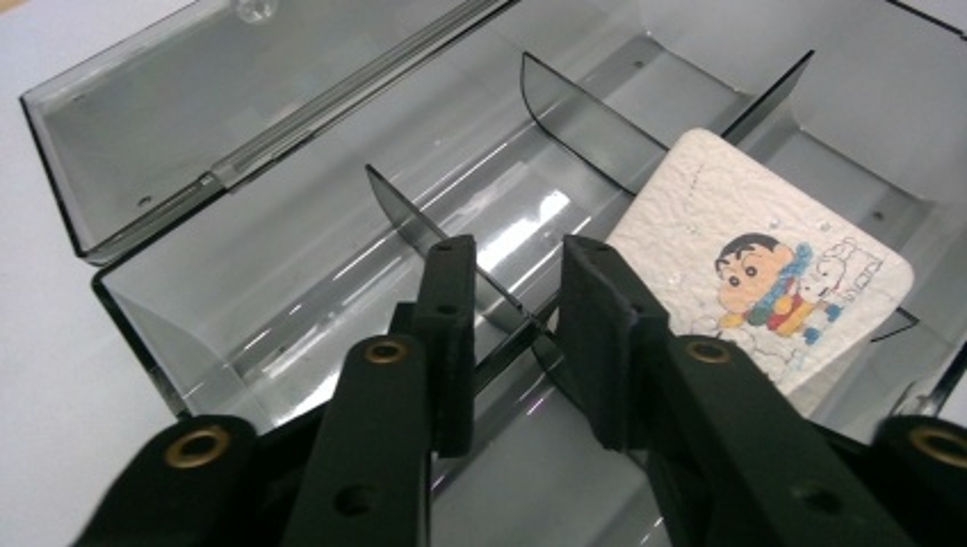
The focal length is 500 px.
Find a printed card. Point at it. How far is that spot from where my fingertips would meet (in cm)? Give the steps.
Where the fingertips would meet: pixel (525, 306), depth ≈ 11.4 cm
Printed card: pixel (769, 279), depth ≈ 10.4 cm
Forward = object depth - fingertip depth = 10.4 - 11.4 = -1.0 cm
Right of the fingertips ≈ 5.1 cm
Down from the fingertips ≈ -0.6 cm
Straight-line distance = √(forward² + right² + down²) = √((-1.0)² + 5.1² + (-0.6)²) = 5.2 cm
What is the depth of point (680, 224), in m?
0.106
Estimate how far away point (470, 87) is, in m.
0.174
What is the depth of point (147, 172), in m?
0.161
